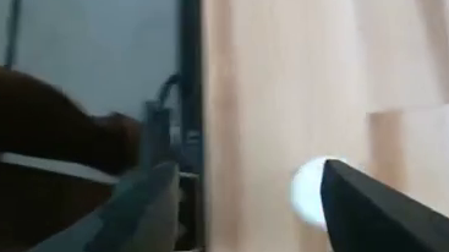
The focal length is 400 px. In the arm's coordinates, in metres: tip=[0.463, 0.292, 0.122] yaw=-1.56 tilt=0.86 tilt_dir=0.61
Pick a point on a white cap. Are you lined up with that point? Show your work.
White cap: at (305, 192)
Where the gripper would land, going straight down: (358, 206)
Error right in the picture ≈ -0.004 m
Error up in the picture ≈ 0.001 m
Picture right, in the arm's axes = (cos(yaw), sin(yaw)) = (cos(-1.56), sin(-1.56)) = (0.011, -1.000)
Picture up, in the arm's axes = (-sin(yaw), cos(yaw)) = (1.000, 0.011)
Move = error right * picture right + error up * picture up = -0.004 * (0.011, -1.000) + 0.001 * (1.000, 0.011) = (0.001, 0.004) m
Goal = tip + move = (0.463, 0.292) + (0.001, 0.004) = (0.464, 0.296) m
Length of the move = sqrt(0.001^2 + 0.004^2) = 0.004 m
Lined up (within 0.02 m)? 0.004 < 0.02, so yes
